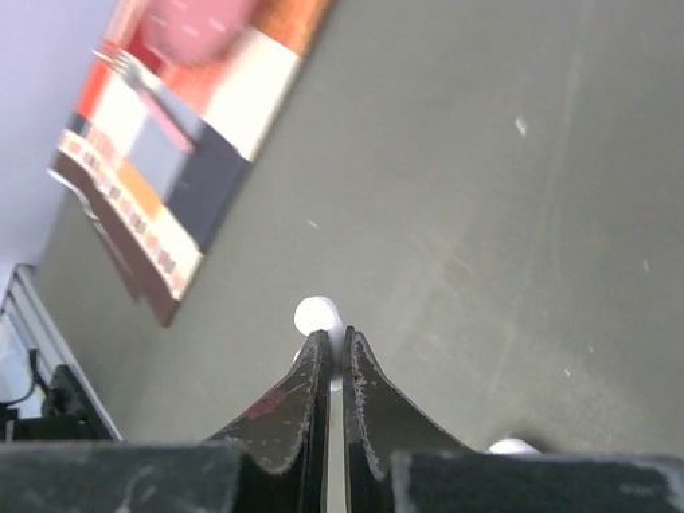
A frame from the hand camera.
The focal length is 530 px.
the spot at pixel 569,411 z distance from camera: 25.8 cm
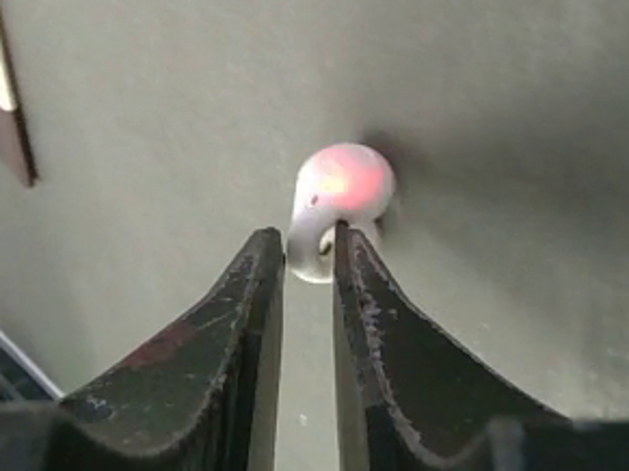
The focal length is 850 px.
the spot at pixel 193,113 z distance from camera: 20.1 cm
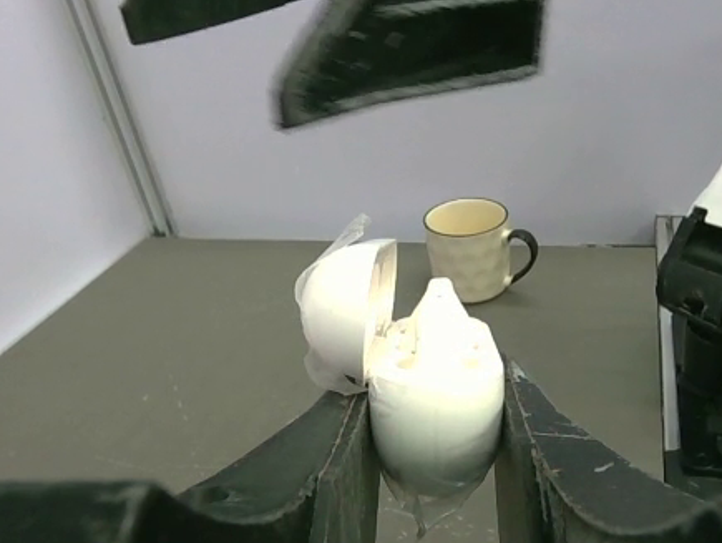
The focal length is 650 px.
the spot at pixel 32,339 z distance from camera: 79.5 cm
